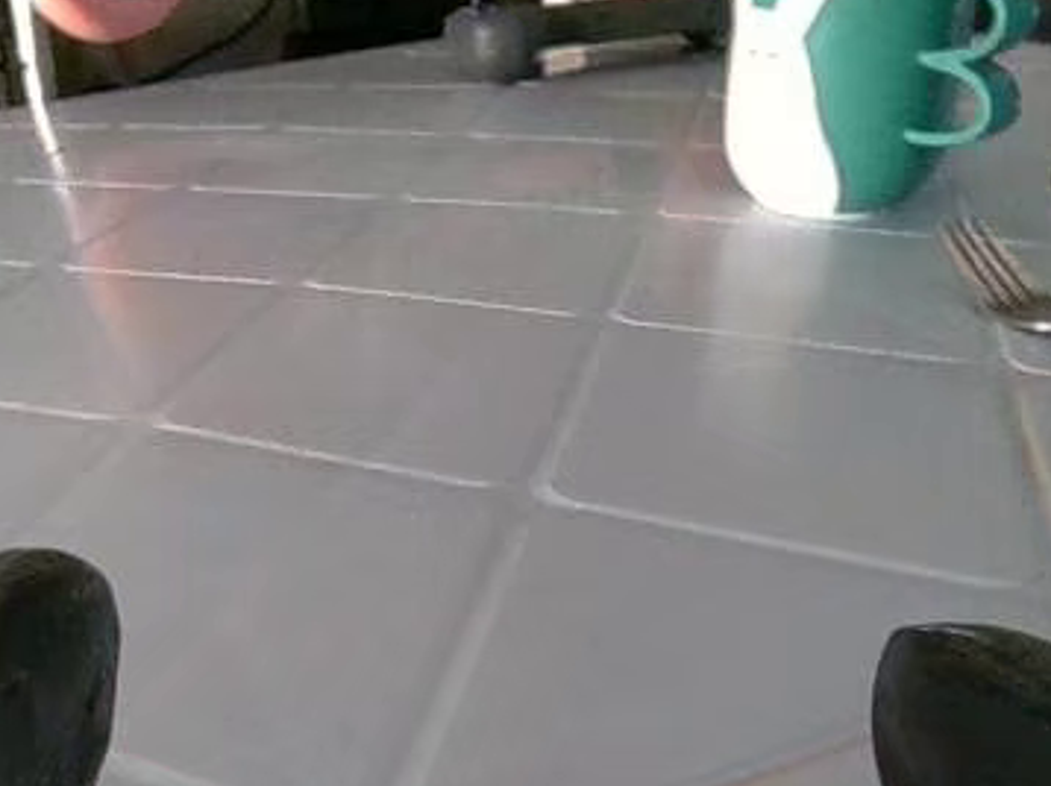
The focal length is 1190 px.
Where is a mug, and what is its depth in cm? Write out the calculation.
Pixel: (858, 45)
Opposite edges: (730, 56), (994, 63)
Apparent span = sqrt((994 - 730)^2 + (63 - 56)^2) = 264 px
Actual span: about 8.6 cm
Distance from the camera = focal length * actual span / apparent span = 1190 * 8.6 / 264 = 38.8 cm
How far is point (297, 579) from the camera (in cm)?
24.1
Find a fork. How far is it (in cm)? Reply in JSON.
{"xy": [1014, 300], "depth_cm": 34.1}
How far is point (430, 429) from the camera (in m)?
0.29
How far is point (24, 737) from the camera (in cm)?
8.0
